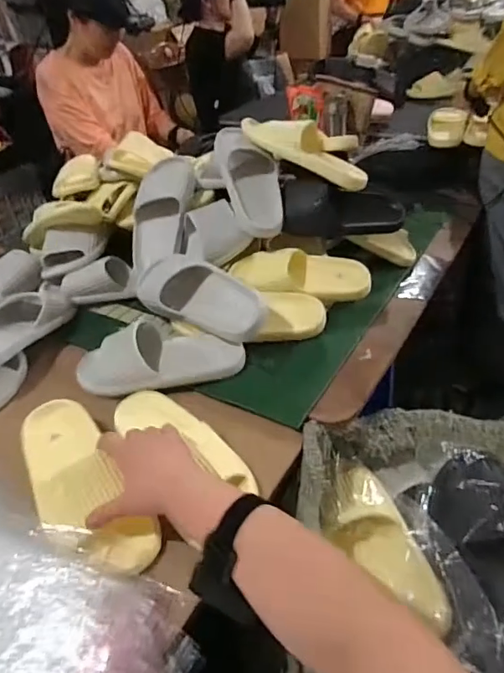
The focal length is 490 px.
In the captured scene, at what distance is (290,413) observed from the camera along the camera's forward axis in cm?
69.5

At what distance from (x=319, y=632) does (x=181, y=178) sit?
0.790 m

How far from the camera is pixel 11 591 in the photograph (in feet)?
1.610

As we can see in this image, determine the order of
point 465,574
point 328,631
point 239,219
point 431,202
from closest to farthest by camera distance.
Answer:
point 328,631 < point 465,574 < point 239,219 < point 431,202

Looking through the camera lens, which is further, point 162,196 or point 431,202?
point 431,202

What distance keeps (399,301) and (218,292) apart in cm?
35.3

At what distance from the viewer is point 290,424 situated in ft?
2.239

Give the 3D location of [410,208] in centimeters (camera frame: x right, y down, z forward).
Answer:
(41.4, -33.7, 124.4)

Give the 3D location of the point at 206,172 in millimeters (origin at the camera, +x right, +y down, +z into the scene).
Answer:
(-92, -333, 967)

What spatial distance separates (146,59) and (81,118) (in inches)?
33.09

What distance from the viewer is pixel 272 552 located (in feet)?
1.378

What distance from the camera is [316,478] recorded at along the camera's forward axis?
2.107ft

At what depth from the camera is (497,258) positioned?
127.6cm

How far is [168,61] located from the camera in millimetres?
2342

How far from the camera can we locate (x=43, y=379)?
0.826 meters

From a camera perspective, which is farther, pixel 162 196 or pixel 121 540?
pixel 162 196

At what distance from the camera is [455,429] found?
0.755 meters

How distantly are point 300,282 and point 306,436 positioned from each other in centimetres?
31.5

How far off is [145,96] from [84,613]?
1.761m

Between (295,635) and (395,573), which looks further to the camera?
(395,573)

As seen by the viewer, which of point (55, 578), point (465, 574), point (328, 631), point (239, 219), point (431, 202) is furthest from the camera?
point (431, 202)

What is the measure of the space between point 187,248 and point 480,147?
852 millimetres

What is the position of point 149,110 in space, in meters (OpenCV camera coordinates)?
(-0.389, -0.858, 1.810)
